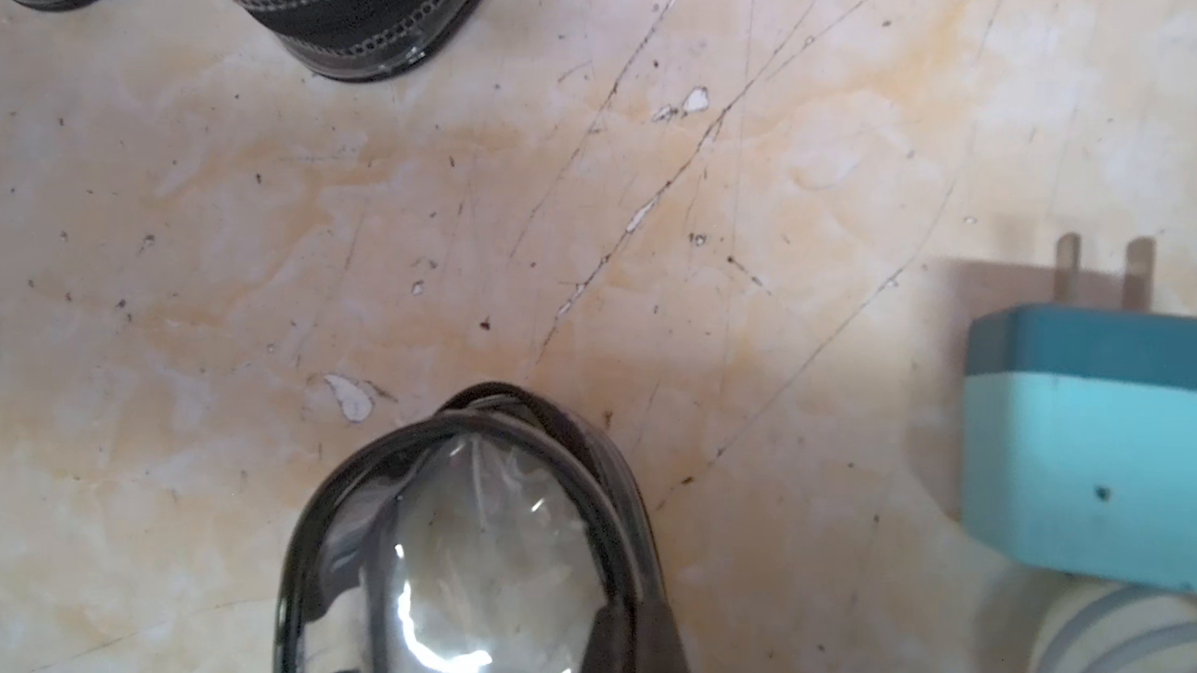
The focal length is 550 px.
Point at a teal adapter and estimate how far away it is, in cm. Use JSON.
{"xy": [1114, 479], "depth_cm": 9.4}
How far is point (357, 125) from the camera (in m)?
0.16
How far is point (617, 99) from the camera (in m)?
0.15
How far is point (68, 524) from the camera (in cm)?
15.5
